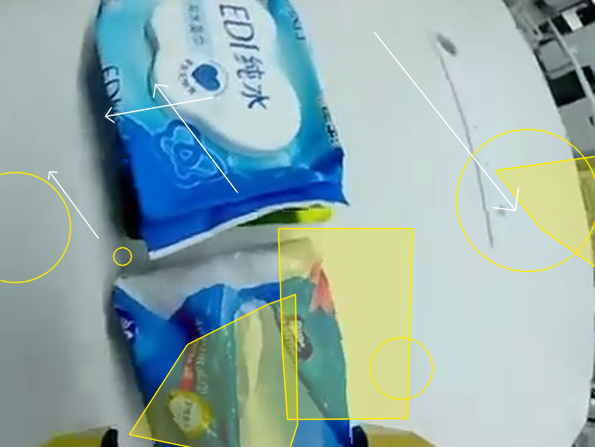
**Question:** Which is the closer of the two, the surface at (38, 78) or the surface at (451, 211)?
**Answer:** surface at (38, 78)

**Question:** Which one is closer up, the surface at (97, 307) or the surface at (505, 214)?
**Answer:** surface at (97, 307)

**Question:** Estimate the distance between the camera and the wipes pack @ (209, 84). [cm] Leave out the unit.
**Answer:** 17.2

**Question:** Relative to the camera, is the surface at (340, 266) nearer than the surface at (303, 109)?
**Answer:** No

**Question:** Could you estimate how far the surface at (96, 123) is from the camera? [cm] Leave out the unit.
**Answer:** 17.7

